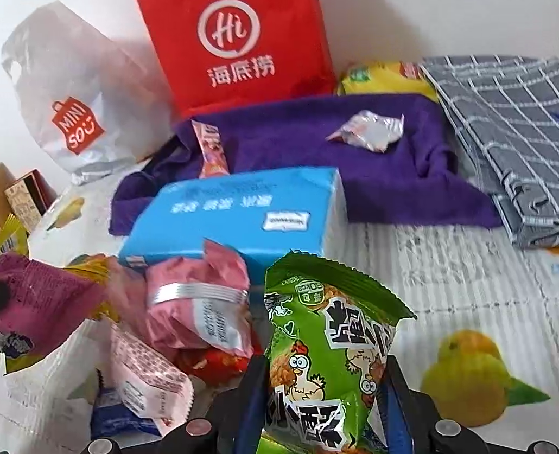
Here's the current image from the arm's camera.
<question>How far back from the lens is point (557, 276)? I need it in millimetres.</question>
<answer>176 millimetres.</answer>
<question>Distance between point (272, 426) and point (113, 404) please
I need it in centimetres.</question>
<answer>14.5 centimetres.</answer>
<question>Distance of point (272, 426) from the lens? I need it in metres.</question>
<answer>0.088 metres.</answer>
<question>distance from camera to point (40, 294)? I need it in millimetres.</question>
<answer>175 millimetres.</answer>
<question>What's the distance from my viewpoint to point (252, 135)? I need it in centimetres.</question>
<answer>43.9 centimetres.</answer>
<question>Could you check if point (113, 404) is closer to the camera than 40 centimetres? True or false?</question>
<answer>True.</answer>
